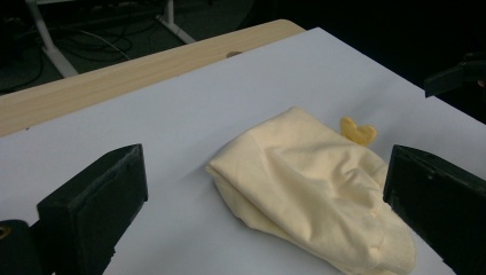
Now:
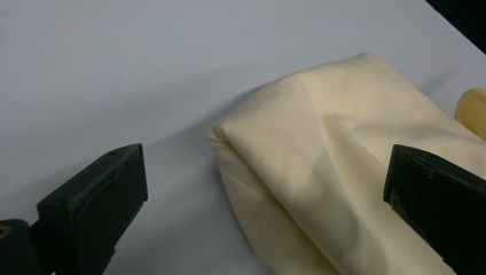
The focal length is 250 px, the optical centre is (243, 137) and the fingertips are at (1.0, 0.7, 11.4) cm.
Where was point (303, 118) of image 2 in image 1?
[249, 153]
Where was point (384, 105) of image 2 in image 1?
[300, 136]
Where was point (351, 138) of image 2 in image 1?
[278, 158]
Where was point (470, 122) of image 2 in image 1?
[348, 135]
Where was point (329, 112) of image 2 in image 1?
[268, 146]
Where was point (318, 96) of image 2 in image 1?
[260, 139]
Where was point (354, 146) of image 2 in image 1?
[280, 162]
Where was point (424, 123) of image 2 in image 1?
[323, 141]
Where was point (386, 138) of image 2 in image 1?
[299, 154]
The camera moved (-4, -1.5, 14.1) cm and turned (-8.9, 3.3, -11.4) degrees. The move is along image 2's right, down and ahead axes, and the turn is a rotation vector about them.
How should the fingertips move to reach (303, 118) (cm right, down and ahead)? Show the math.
Match in image 1: (249, 153)
Lens distortion: small
Corrected for the turn = (249, 153) rotated by (8.9, -3.3, 11.4) degrees = (235, 114)
Parallax in x = 235 - 303 = -68 px
Pixels from centre = 235 - 243 = -8 px
Depth = (focal length · move right - pixels from centre · move ahead) / parallax = (250 · (-4) - (-8) · 14.1) / (-68) = (-1000 - (-112.8)) / (-68) = -887.2 / (-68) = 13.0 cm
Right of the camera = (x - centre x) · depth / focal length = (303 - 243) · 13.0 / 250 = 3.1 cm
Down from the camera = (y - centre y) · depth / focal length = (118 - 137) · 13.0 / 250 = -1.0 cm
Offset = (right, down, depth) - fingertips = (3.1, -1.0, 13.0) - (1.0, 0.7, 11.4) = (2.1, -1.7, 1.6) cm
Between the fingers? no
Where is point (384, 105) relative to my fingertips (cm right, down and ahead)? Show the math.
Match in image 1: (300, 136)
Lens distortion: small
Corrected for the turn = (300, 136) rotated by (8.9, -3.3, 11.4) degrees = (288, 107)
Parallax in x = 288 - 384 = -96 px
Pixels from centre = 288 - 243 = 45 px
Depth = (focal length · move right - pixels from centre · move ahead) / parallax = (250 · (-4) - 45 · 14.1) / (-96) = (-1000 - 634.5) / (-96) = -1634.5 / (-96) = 17.0 cm
Right of the camera = (x - centre x) · depth / focal length = (384 - 243) · 17.0 / 250 = 9.6 cm
Down from the camera = (y - centre y) · depth / focal length = (105 - 137) · 17.0 / 250 = -2.2 cm
Offset = (right, down, depth) - fingertips = (9.6, -2.2, 17.0) - (1.0, 0.7, 11.4) = (8.6, -2.9, 5.6) cm
Between the fingers? no
